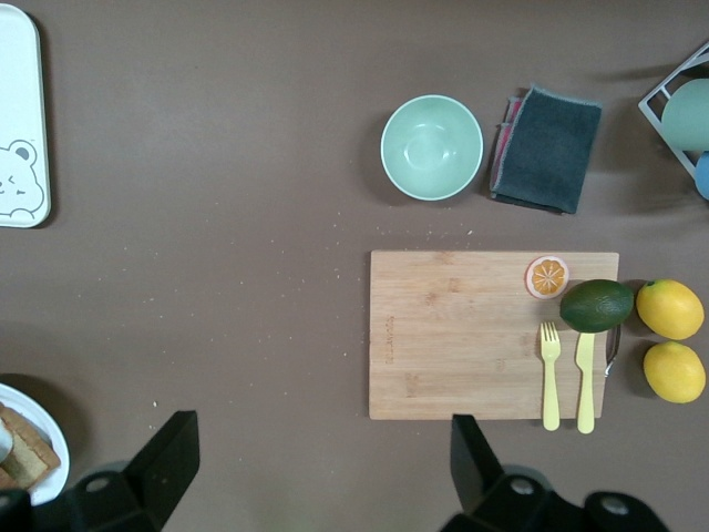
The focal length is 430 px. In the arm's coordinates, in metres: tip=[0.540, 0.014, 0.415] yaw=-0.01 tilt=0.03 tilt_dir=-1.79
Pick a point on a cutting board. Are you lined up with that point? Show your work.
Cutting board: at (456, 318)
Where the gripper would land: (348, 267)
Offset right in the picture ≈ 0.145 m
Offset up in the picture ≈ -0.069 m
Picture right, in the arm's axes = (cos(yaw), sin(yaw)) = (cos(-0.01), sin(-0.01)) = (1.000, -0.010)
Picture up, in the arm's axes = (-sin(yaw), cos(yaw)) = (0.010, 1.000)
Move = offset right · picture right + offset up · picture up = 0.145 · (1.000, -0.010) + (-0.069) · (0.010, 1.000) = (0.144, -0.070) m
New position = tip + move = (0.540, 0.014) + (0.144, -0.070) = (0.684, -0.056) m
Length of the move = √(0.144² + (-0.070)²) = 0.160 m
Lined up (within 0.02 m)? 0.160 ≥ 0.02, so no
